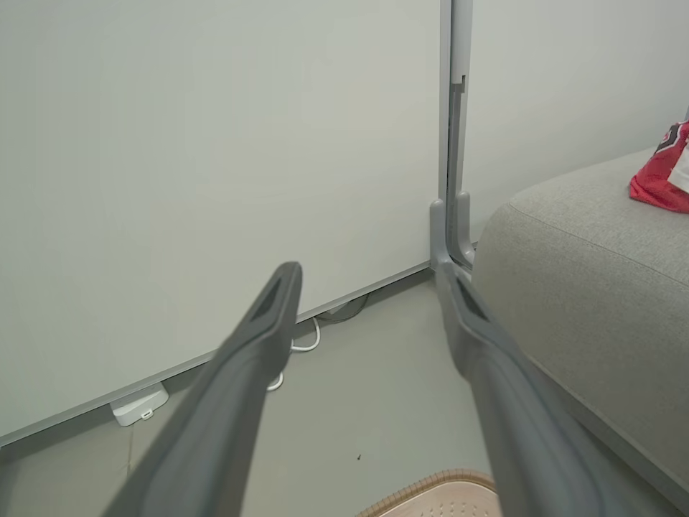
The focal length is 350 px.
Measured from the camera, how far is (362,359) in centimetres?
75.0

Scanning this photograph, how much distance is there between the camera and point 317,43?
55.5cm

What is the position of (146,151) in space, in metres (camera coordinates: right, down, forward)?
(-0.287, -0.157, 0.530)

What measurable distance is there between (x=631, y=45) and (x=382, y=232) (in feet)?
2.861

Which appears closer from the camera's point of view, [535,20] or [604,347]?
[604,347]

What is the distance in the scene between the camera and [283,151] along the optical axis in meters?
0.611

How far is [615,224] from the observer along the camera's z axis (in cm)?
40.9

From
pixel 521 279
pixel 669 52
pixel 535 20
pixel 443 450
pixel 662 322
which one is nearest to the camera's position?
pixel 662 322

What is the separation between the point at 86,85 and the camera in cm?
46.9

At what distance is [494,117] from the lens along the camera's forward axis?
2.523 feet

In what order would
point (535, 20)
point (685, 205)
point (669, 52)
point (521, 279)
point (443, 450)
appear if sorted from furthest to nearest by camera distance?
point (669, 52)
point (535, 20)
point (443, 450)
point (521, 279)
point (685, 205)

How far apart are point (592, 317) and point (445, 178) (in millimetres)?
471

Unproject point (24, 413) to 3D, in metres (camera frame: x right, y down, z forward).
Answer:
(-0.540, 0.263, 0.624)

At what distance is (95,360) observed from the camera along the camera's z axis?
0.637m

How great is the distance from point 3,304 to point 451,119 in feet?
2.757

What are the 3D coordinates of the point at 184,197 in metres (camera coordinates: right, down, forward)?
(-0.253, -0.098, 0.579)

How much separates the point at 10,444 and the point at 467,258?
40.95 inches

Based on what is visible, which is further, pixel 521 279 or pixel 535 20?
pixel 535 20

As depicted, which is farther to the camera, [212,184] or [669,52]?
[669,52]

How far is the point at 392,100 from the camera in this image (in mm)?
650

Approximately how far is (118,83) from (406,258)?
630 mm

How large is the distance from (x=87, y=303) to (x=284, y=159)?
1.284ft

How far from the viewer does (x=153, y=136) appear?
1.720 ft
